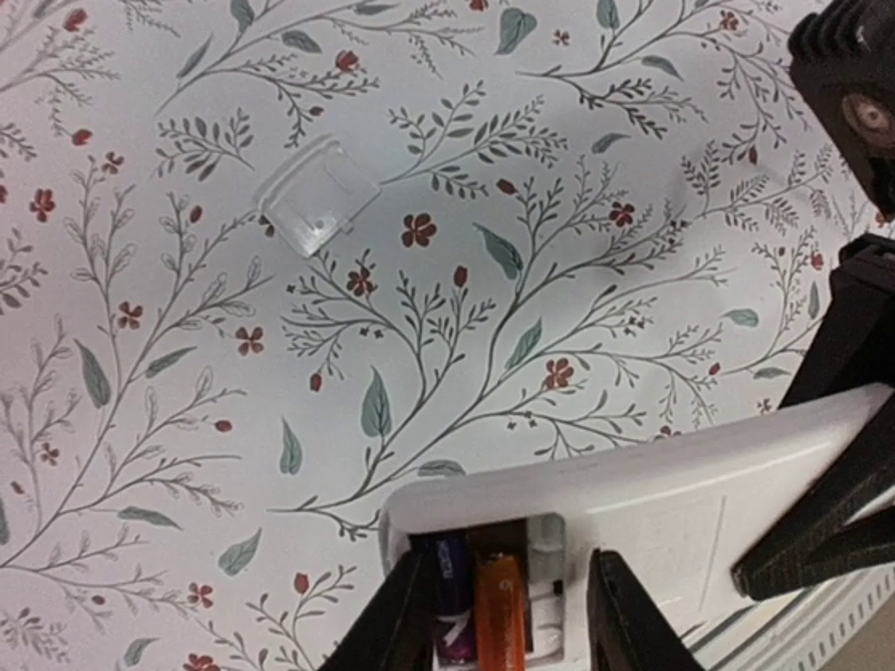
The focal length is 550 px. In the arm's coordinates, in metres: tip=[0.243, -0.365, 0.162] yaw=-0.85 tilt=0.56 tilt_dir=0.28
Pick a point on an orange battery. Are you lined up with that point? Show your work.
Orange battery: pixel (499, 576)
Where the gripper would land: (509, 574)
Error right in the picture ≈ -0.002 m
Error up in the picture ≈ -0.001 m
Picture right, in the arm's axes = (cos(yaw), sin(yaw)) = (cos(-0.85), sin(-0.85)) = (0.660, -0.751)
Picture up, in the arm's axes = (-sin(yaw), cos(yaw)) = (0.751, 0.660)
Move = error right · picture right + error up · picture up = -0.002 · (0.660, -0.751) + (-0.001) · (0.751, 0.660) = (-0.002, 0.001) m
New position = tip + move = (0.243, -0.365) + (-0.002, 0.001) = (0.241, -0.364) m
Distance to move = √((-0.002)² + 0.001²) = 0.002 m
Lined up (within 0.02 m)? 0.002 < 0.02, so yes
